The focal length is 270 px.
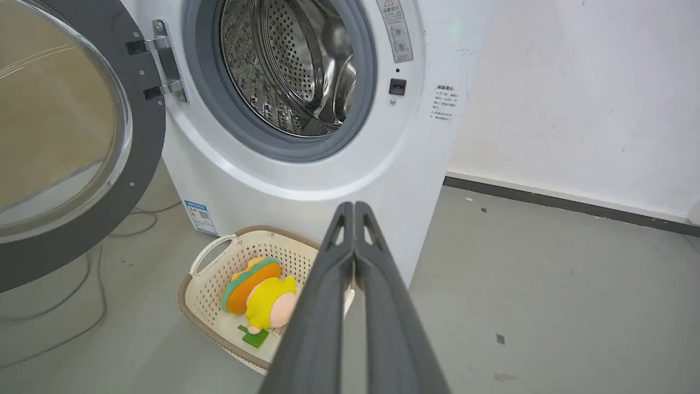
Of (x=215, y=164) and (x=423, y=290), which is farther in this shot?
(x=423, y=290)

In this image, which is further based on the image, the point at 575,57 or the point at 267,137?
the point at 575,57

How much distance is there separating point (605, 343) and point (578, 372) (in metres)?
0.114

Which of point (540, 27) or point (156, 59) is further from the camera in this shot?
point (540, 27)

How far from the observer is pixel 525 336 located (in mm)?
583

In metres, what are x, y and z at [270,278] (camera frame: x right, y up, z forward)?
(-0.171, -0.183, 0.593)

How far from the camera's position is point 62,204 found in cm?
39.0

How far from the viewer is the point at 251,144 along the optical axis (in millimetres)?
533

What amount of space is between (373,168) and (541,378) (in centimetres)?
53.7

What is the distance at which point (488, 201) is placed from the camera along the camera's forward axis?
0.954m

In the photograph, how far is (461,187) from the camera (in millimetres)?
981

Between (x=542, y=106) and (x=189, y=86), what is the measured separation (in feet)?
2.937

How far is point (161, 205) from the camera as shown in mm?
897

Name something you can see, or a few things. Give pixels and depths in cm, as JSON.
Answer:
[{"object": "door", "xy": [83, 137], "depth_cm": 40.8}]

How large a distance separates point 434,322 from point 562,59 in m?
0.739

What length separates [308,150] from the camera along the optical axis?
501 millimetres

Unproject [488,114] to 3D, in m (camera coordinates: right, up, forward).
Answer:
(0.425, 0.248, 0.808)

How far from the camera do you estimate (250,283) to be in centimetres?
57.0
